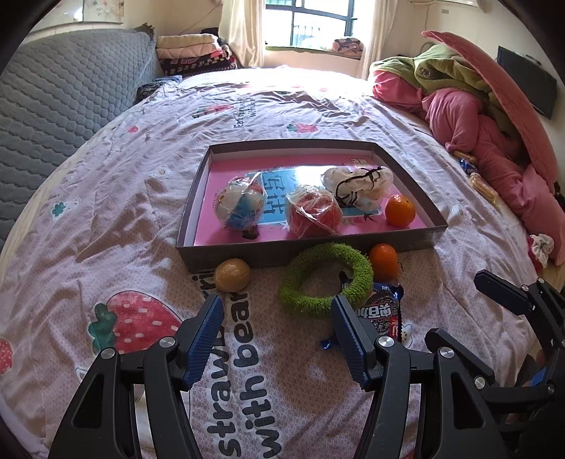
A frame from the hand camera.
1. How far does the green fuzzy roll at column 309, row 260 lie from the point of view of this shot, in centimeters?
About 18.8 cm.
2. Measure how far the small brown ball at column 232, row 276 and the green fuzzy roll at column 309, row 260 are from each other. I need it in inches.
About 2.6 in.
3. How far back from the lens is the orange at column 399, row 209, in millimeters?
About 227 mm.
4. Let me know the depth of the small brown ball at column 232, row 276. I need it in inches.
About 7.1 in.
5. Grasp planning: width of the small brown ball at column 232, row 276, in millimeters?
About 31 mm.
